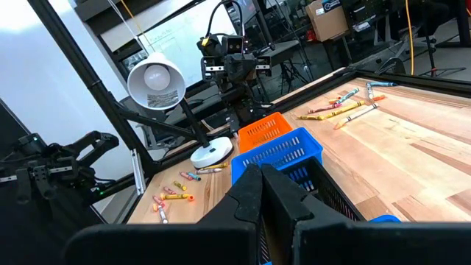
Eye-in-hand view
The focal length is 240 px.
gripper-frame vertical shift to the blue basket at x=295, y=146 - Down 13.4 cm
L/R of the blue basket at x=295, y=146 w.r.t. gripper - Right
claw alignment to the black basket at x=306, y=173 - Right 9.0 cm, down 12.9 cm
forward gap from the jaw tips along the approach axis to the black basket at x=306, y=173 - 22.2 cm
